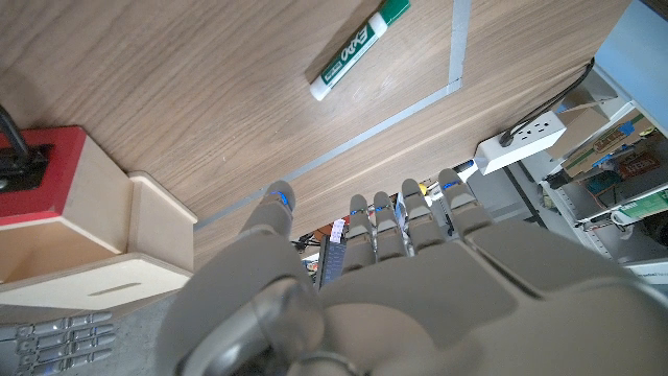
- spatial distance the green-and-white marker at column 357, row 45 to the spot at pixel column 98, row 219: 29.7 centimetres
- farther item, the green-and-white marker at column 357, row 45 vs the spot at pixel column 235, row 153: the spot at pixel column 235, row 153
- range to the spot at pixel column 98, row 219: 22.8 centimetres
- the spot at pixel column 428, row 17 camera distance: 23.3 centimetres
- the spot at pixel column 309, row 103 distance from lens: 28.1 centimetres
- viewer distance to the spot at pixel column 247, row 23: 19.3 centimetres
- the spot at pixel column 154, row 182 observed depth: 31.4 centimetres
- depth reading for the spot at pixel column 153, row 229: 30.0 centimetres
